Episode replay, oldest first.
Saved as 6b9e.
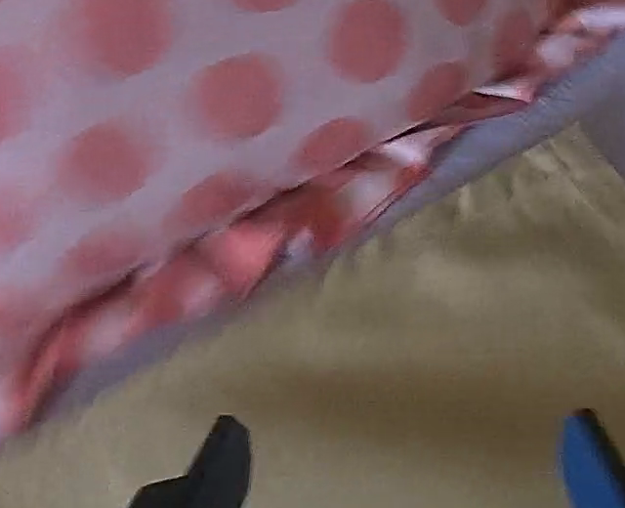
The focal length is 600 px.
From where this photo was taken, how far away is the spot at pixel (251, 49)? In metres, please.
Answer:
0.193 meters
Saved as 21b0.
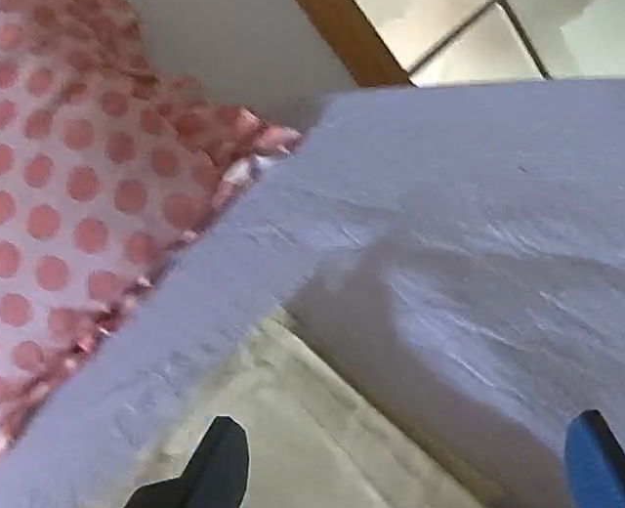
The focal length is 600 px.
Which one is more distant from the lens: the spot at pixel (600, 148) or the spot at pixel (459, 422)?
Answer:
The spot at pixel (600, 148)
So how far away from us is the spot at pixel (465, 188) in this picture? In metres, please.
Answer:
0.276 meters
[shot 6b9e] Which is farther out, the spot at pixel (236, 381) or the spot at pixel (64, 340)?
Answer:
The spot at pixel (64, 340)
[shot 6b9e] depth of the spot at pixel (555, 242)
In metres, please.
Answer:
0.201 meters
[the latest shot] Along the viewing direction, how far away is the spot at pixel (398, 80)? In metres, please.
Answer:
0.786 meters
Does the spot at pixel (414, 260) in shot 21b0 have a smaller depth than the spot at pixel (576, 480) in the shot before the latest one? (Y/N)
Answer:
N
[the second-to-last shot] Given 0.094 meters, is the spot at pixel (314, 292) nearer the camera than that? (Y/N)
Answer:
N
